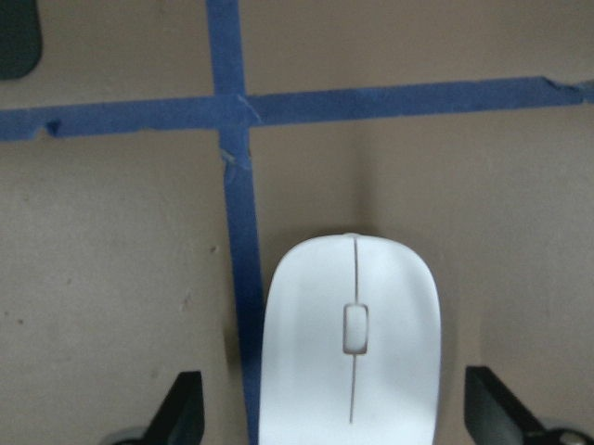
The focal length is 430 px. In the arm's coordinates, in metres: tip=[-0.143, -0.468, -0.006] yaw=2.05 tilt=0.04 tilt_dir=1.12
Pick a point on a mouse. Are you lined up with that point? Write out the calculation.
Mouse: pixel (351, 343)
Going straight down, the gripper lands at: (330, 377)
Gap right in the image ≈ 0.006 m
Gap up in the image ≈ 0.020 m
Image right, in the arm's axes = (cos(yaw), sin(yaw)) = (cos(2.05), sin(2.05)) = (-0.461, 0.887)
Image up, in the arm's axes = (-sin(yaw), cos(yaw)) = (-0.887, -0.461)
Move = gap right × image right + gap up × image up = 0.006 × (-0.461, 0.887) + 0.020 × (-0.887, -0.461) = (-0.021, -0.004) m
Target = tip + move = (-0.143, -0.468) + (-0.021, -0.004) = (-0.164, -0.472) m
Length of the move = √((-0.021)² + (-0.004)²) = 0.021 m
Lined up (within 0.02 m)? 0.021 ≥ 0.02, so no
